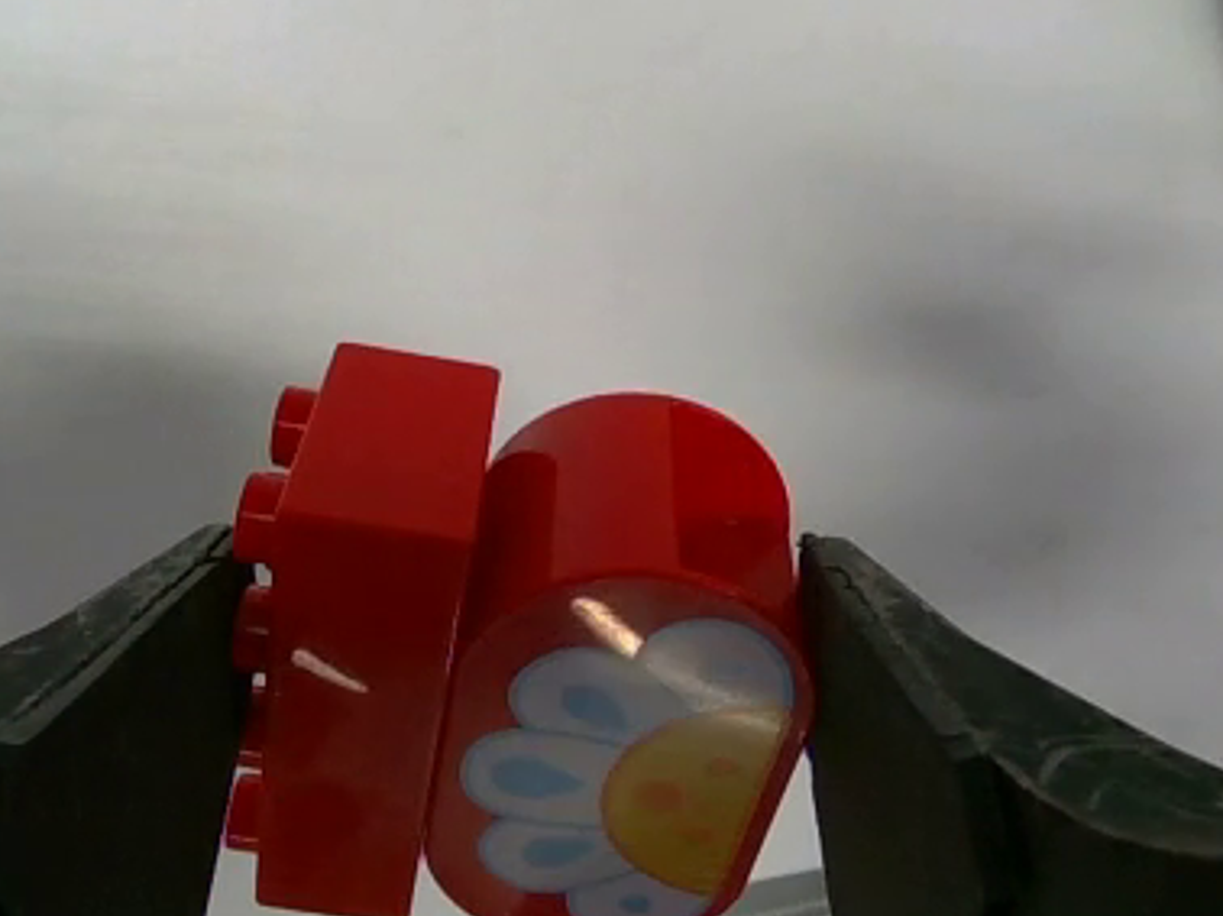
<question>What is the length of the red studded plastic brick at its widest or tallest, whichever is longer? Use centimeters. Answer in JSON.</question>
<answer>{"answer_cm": 6.7}</answer>
